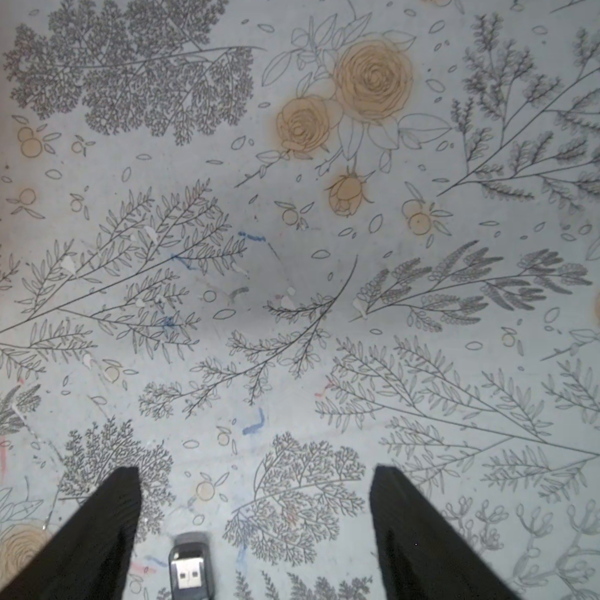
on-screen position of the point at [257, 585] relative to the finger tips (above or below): Below
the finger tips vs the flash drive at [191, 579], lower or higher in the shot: Higher
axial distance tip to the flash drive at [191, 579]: 3.0 centimeters
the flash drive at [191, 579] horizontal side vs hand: Left
